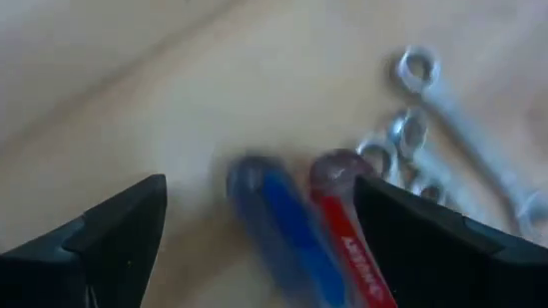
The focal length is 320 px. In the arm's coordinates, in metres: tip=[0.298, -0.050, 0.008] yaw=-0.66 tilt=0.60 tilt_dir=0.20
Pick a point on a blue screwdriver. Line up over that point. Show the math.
Blue screwdriver: at (281, 232)
Where the gripper would land: (255, 187)
Error right in the image ≈ 0.008 m
Error up in the image ≈ -0.015 m
Image right, in the arm's axes = (cos(yaw), sin(yaw)) = (cos(-0.66), sin(-0.66)) = (0.790, -0.613)
Image up, in the arm's axes = (-sin(yaw), cos(yaw)) = (0.613, 0.790)
Move = error right × image right + error up × image up = 0.008 × (0.790, -0.613) + (-0.015) × (0.613, 0.790) = (-0.003, -0.017) m
Target = tip + move = (0.298, -0.050) + (-0.003, -0.017) = (0.295, -0.067) m
Length of the move = √((-0.003)² + (-0.017)²) = 0.017 m
Already lined up (within 0.02 m)? 0.017 < 0.02, so yes
